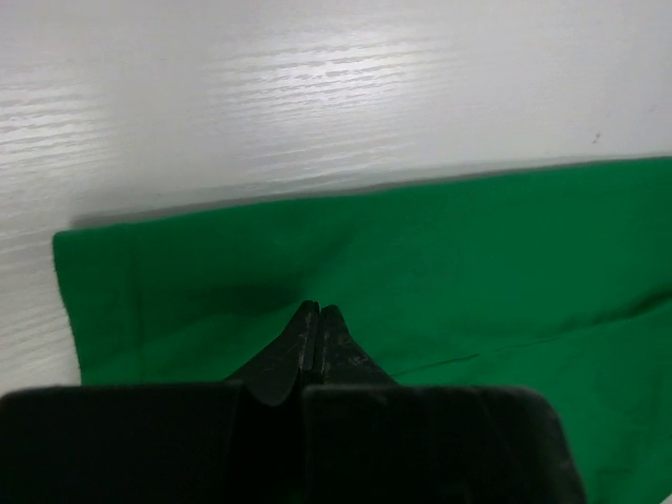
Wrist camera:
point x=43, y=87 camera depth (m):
0.11
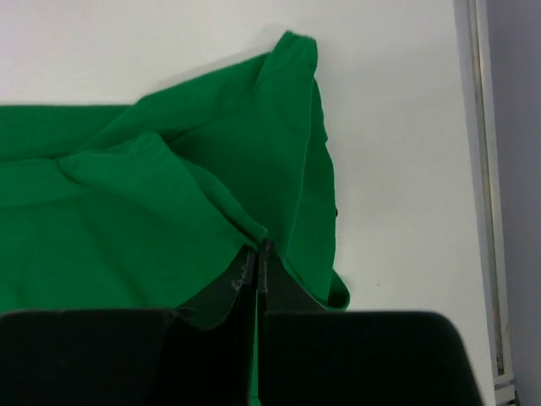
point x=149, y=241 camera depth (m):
0.26
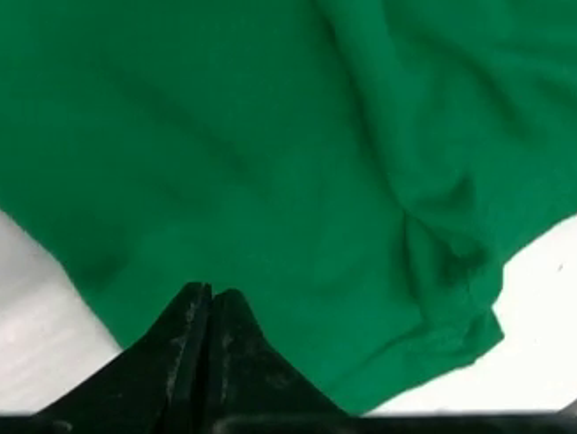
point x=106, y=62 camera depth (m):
0.15
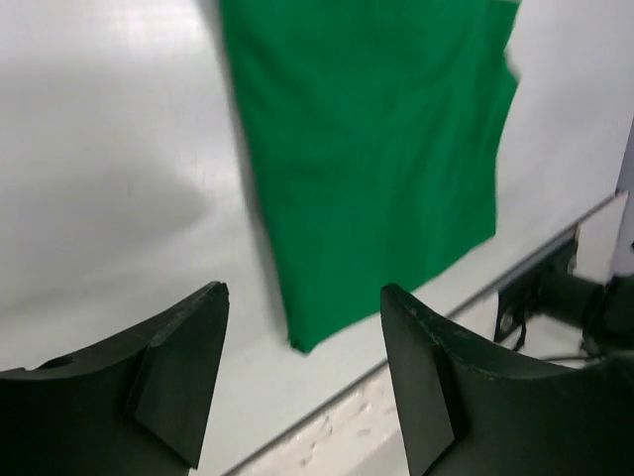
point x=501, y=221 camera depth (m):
0.38
